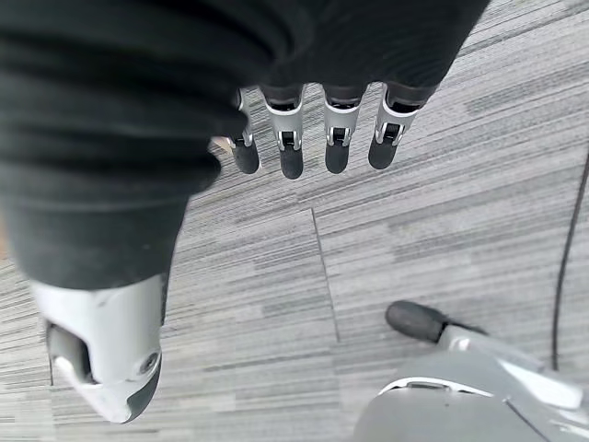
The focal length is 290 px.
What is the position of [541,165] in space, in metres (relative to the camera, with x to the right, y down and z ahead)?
(0.421, -0.112, 0.462)

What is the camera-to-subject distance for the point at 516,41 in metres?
0.487

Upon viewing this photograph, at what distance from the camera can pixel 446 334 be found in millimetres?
478

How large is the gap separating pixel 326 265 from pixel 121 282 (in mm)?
545

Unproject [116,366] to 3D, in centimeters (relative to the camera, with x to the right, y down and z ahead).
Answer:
(-4.3, 3.5, 7.7)

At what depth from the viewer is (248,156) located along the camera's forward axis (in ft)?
0.567

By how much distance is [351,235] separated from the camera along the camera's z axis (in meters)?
0.574

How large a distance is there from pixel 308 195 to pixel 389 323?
29.6cm

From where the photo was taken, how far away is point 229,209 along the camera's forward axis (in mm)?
699

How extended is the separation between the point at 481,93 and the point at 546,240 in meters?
0.269

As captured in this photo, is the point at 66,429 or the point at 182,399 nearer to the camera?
the point at 182,399

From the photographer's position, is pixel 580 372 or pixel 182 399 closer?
pixel 580 372

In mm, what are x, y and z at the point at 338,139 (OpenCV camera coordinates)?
(32, -52, 159)

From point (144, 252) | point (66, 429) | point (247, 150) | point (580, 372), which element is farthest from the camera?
point (66, 429)

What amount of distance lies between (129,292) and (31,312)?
46.60 inches

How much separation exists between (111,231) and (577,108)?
67.0cm

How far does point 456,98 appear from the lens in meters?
0.517

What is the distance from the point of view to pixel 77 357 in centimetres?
6.9

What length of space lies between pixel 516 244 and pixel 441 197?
0.135 metres

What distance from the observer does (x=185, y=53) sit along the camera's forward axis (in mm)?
46

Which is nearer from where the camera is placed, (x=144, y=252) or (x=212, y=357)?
(x=144, y=252)

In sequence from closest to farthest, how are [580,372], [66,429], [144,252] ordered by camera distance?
[144,252], [580,372], [66,429]

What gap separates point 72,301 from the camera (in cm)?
6.3
